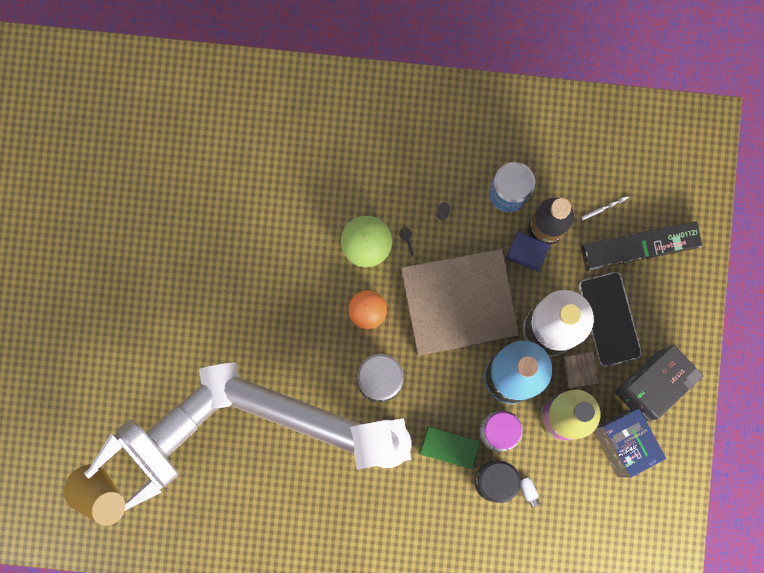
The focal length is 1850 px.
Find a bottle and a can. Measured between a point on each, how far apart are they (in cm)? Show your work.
Bottle: at (518, 372), depth ≈ 276.8 cm
Can: at (380, 378), depth ≈ 294.4 cm
Gap in the image plane ≈ 20.6 cm
Depth gap = 294.4 - 276.8 = 17.6 cm
Total distance = √(gap in the image plane² + depth gap²) = √(20.6² + 17.6²) = 27.1 cm
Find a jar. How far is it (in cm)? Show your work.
Position in the image: (500, 431)
Edges: (479, 431), (521, 431)
Apparent size = 521 - 479 = 42 px
Actual size ≈ 6.7 cm
Distance = focal length × actual size / apparent size = 1850 × 6.7 / 42 = 295.1 cm
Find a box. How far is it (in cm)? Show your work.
Position in the image: (628, 443)
Edges: (614, 416), (643, 470)
Apparent size = √((643 - 614)² + (470 - 416)²) = 61 px
Actual size ≈ 9.5 cm
Distance = focal length × actual size / apparent size = 1850 × 9.5 / 61 = 288.1 cm
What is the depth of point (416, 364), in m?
3.057
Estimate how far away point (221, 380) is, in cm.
289.6
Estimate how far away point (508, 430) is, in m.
2.954
